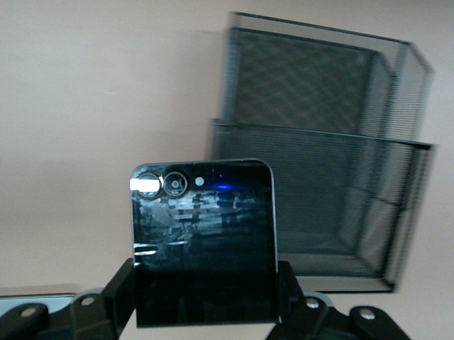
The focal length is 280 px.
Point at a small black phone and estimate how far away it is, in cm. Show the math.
Pixel: (203, 229)
Edge pixels: (200, 161), (208, 323)
Apparent size = sqrt((208 - 200)^2 + (323 - 161)^2) = 162 px
Actual size: about 8.0 cm
Distance from the camera = focal length * actual size / apparent size = 280 * 8.0 / 162 = 13.8 cm
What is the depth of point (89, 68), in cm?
39.2
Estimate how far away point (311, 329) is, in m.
0.093
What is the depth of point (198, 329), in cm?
51.3
